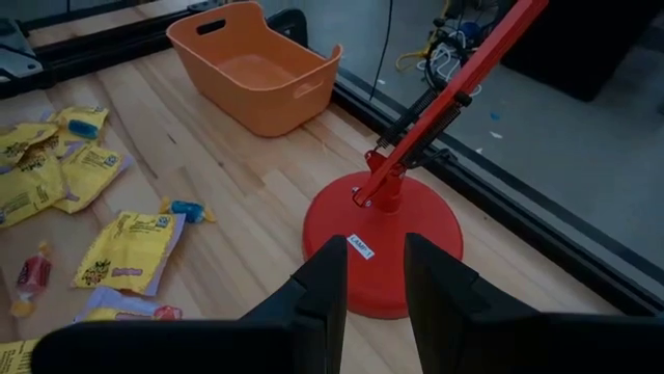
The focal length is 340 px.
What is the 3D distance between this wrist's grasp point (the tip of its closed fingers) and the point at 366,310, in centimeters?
18.1

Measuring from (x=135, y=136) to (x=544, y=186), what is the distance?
1629 millimetres

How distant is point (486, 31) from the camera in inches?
91.35

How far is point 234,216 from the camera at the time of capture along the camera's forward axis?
33.7 centimetres

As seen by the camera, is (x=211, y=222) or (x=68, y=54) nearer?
(x=211, y=222)

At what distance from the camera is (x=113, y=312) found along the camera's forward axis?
10.15 inches

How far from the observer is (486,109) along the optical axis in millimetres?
1864

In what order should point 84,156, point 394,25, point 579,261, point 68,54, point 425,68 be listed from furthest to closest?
point 394,25 → point 425,68 → point 68,54 → point 84,156 → point 579,261

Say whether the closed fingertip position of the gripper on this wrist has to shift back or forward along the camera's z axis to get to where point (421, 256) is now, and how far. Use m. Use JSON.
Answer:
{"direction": "back", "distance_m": 0.024}

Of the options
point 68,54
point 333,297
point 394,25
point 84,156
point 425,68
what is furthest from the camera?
point 394,25

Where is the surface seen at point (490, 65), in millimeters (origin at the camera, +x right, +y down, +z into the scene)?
(116, -92, 250)

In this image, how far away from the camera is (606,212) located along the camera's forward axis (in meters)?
1.44

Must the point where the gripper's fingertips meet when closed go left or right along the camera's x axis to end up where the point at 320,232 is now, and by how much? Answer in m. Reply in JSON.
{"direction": "left", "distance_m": 0.024}

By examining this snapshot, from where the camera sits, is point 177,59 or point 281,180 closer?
point 281,180

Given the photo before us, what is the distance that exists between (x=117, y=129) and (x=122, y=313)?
25.0 centimetres

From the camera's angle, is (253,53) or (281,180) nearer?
(281,180)

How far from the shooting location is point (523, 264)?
317 millimetres

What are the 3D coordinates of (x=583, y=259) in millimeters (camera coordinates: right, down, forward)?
(228, 64, 306)

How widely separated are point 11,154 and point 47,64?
18.0 centimetres

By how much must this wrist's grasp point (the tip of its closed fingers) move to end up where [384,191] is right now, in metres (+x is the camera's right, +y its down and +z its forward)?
(0.031, -0.016, 0.176)

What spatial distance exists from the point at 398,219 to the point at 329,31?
94.94 inches

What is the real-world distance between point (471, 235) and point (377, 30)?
245.1 cm

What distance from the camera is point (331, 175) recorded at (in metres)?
0.38

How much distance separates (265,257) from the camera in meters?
0.31

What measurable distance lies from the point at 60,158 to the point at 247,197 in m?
0.22

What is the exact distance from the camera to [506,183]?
151.3 cm

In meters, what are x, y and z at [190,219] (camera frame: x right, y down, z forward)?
(-0.139, 0.030, 0.324)
